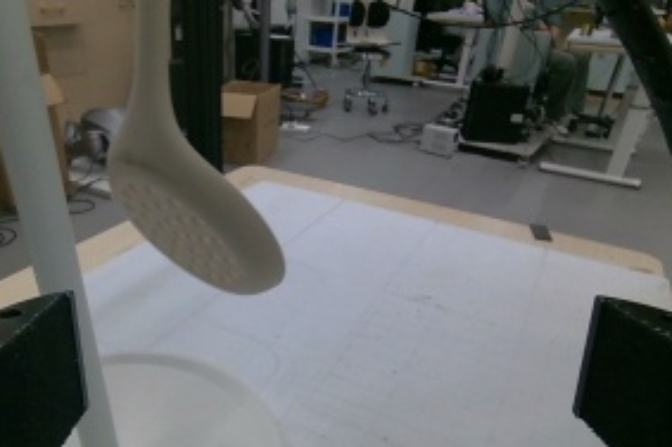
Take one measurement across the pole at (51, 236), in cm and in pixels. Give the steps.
Physical span ≈ 1.8 cm
Edge pixels: (26, 242), (72, 232)
Span in the image = √((72 − 26)² + (242 − 232)²) = 47 px
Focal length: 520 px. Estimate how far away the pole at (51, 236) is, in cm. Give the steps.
Distance = focal length × physical span / span in the image = 520 × 1.8 / 47 = 19.9 cm
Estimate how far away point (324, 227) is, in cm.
61.8
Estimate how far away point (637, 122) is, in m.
2.693
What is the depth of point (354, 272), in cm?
52.6
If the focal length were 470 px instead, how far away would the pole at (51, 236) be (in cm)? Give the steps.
Distance = focal length × physical span / span in the image = 470 × 1.8 / 47 = 18.0 cm
